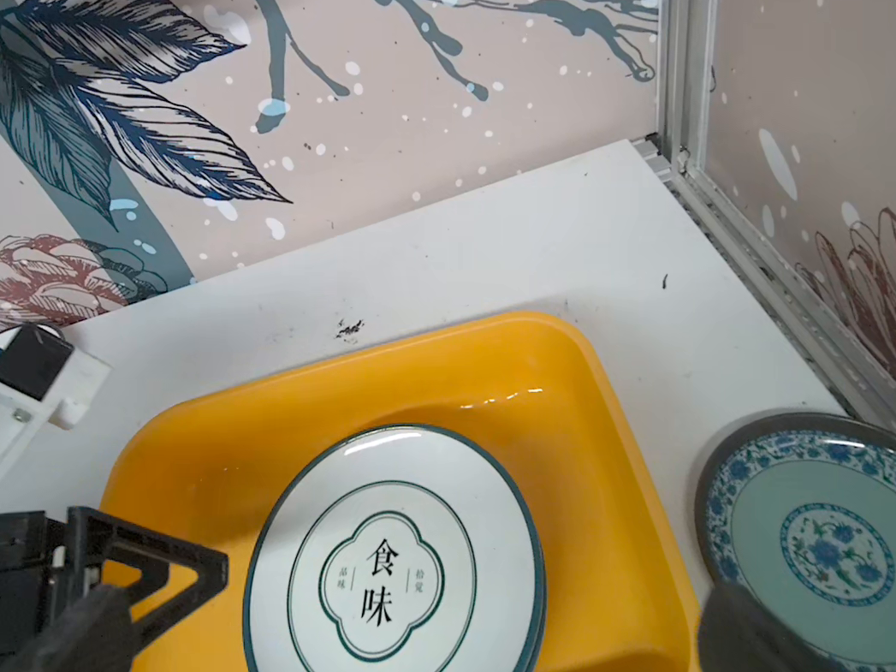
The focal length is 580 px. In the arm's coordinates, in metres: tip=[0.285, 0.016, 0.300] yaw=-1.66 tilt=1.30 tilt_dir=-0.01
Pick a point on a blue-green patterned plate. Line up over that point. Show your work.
Blue-green patterned plate: at (839, 520)
Spot straight below the gripper: below the picture
Error right in the picture ≈ 0.180 m
Error up in the picture ≈ 0.130 m
Picture right, in the arm's axes = (cos(yaw), sin(yaw)) = (cos(-1.66), sin(-1.66)) = (-0.089, -0.996)
Picture up, in the arm's axes = (-sin(yaw), cos(yaw)) = (0.996, -0.089)
Move = error right × picture right + error up × picture up = 0.180 × (-0.089, -0.996) + 0.130 × (0.996, -0.089) = (0.113, -0.191) m
New position = tip + move = (0.285, 0.016) + (0.113, -0.191) = (0.398, -0.175) m
Distance to move = √(0.113² + (-0.191)²) = 0.222 m
Lined up before moving (within 0.02 m)? 0.222 ≥ 0.02, so no
